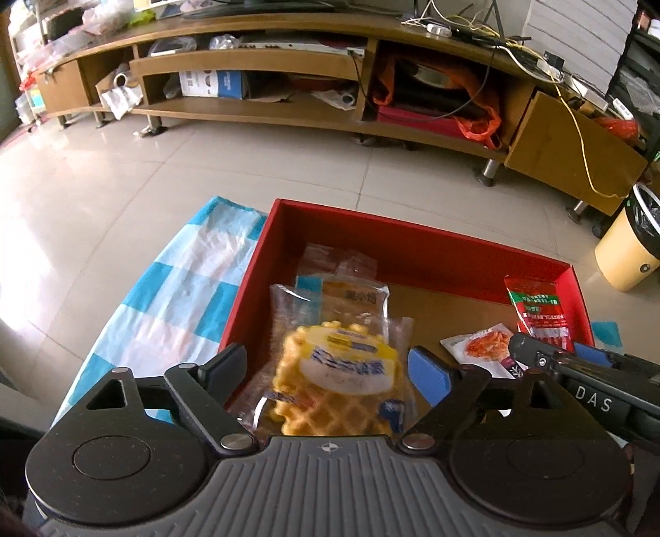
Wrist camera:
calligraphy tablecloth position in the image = no calligraphy tablecloth visible
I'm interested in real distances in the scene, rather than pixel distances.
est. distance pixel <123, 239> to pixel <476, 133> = 915 millimetres
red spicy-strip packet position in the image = <538, 308>
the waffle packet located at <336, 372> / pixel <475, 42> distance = 813 millimetres
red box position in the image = <413, 238>
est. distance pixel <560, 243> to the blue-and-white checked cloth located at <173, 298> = 965 millimetres
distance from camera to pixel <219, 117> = 745 millimetres
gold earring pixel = not in this picture
